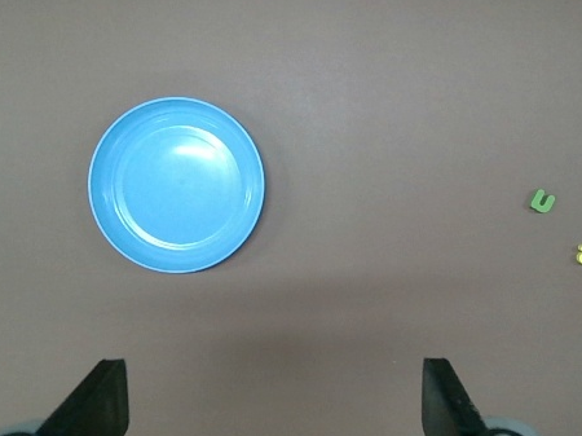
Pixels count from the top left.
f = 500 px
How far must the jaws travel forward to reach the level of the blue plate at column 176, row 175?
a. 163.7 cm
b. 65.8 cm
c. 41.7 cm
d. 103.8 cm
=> c.
